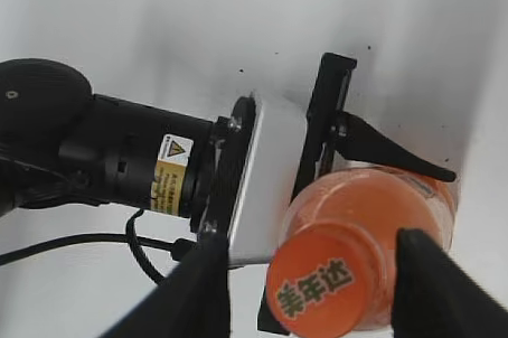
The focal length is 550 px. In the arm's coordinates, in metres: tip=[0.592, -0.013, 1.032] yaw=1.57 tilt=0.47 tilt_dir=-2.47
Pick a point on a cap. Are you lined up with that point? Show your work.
Cap: pixel (316, 296)
Spot straight below the gripper: (335, 251)
Error right in the image ≈ -0.005 m
Error up in the image ≈ -0.011 m
Image right, in the arm's axes = (cos(yaw), sin(yaw)) = (cos(1.57), sin(1.57)) = (0.001, 1.000)
Image up, in the arm's axes = (-sin(yaw), cos(yaw)) = (-1.000, 0.001)
Move = error right × image right + error up × image up = -0.005 × (0.001, 1.000) + (-0.011) × (-1.000, 0.001) = (0.011, -0.005) m
New position = tip + move = (0.592, -0.013) + (0.011, -0.005) = (0.603, -0.018) m
Length of the move = √(0.011² + (-0.005)²) = 0.012 m
Lined up (within 0.02 m)? 0.012 < 0.02, so yes
